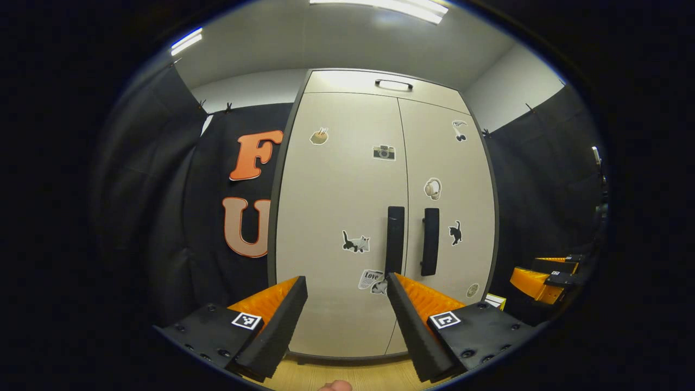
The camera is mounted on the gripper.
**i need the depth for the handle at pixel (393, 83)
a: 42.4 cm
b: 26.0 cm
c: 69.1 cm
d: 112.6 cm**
a

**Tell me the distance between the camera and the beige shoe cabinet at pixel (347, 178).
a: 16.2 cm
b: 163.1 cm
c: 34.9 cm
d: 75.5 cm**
c

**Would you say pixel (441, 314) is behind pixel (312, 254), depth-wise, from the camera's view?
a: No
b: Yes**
a

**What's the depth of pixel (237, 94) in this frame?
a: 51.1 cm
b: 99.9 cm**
b

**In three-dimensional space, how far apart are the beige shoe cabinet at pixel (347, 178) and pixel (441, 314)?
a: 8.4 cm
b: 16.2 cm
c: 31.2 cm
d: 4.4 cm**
c

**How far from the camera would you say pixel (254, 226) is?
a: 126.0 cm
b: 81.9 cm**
b

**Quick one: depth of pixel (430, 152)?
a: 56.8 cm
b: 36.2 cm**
b

